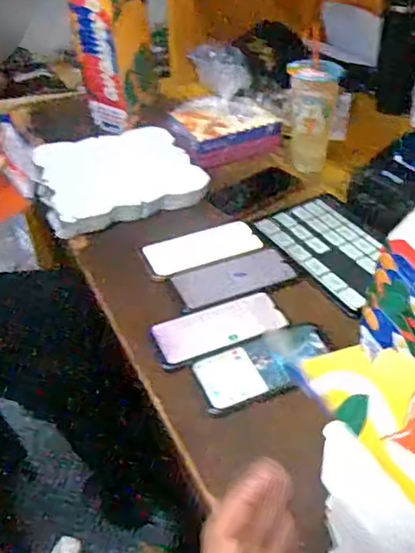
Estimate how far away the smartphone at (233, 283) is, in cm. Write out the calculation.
Opposite edges: (179, 297), (288, 262)
Physical size across the view: about 15.8 cm
Apparent size = sqrt((288 - 179)^2 + (297 - 262)^2) = 114 px
Focal length: about 590 px
Depth = focal length * physical size / apparent size = 590 * 15.8 / 114 = 81.8 cm
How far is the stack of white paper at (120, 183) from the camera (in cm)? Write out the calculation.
Opposite edges: (45, 214), (208, 175)
Physical size across the view: about 28.3 cm
Apparent size = sqrt((208 - 45)^2 + (214 - 175)^2) = 168 px
Depth = focal length * physical size / apparent size = 590 * 28.3 / 168 = 99.4 cm
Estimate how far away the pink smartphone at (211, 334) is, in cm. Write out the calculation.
Opposite edges: (158, 350), (278, 309)
Physical size across the view: about 15.8 cm
Apparent size = sqrt((278 - 158)^2 + (350 - 309)^2) = 127 px
Depth = focal length * physical size / apparent size = 590 * 15.8 / 127 = 73.4 cm
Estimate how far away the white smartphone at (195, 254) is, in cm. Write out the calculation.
Opposite edges: (147, 264), (252, 231)
Physical size across the view: about 16.1 cm
Apparent size = sqrt((252 - 147)^2 + (264 - 231)^2) = 110 px
Depth = focal length * physical size / apparent size = 590 * 16.1 / 110 = 86.4 cm
